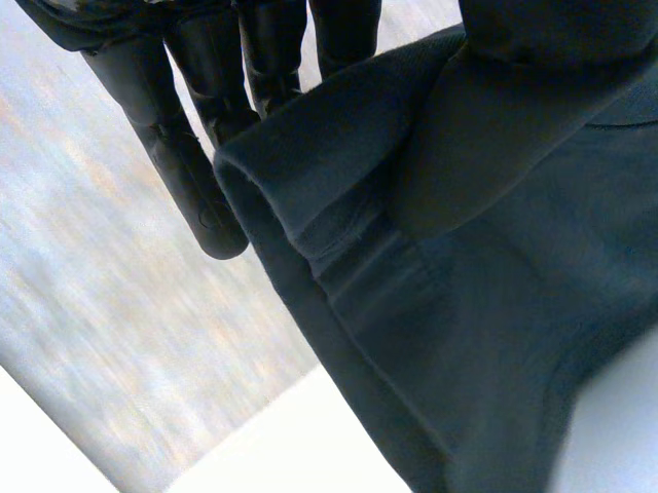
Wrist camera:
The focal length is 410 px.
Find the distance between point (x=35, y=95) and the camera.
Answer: That's 56.2 cm.
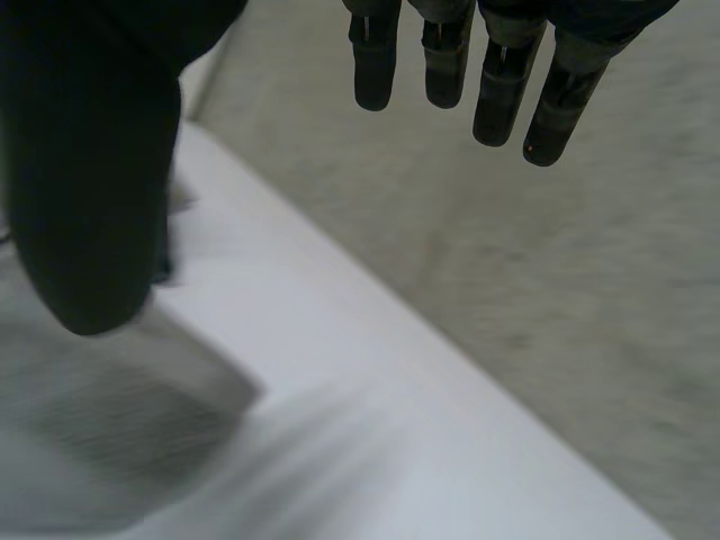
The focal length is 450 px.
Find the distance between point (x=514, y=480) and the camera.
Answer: That's 46.6 cm.
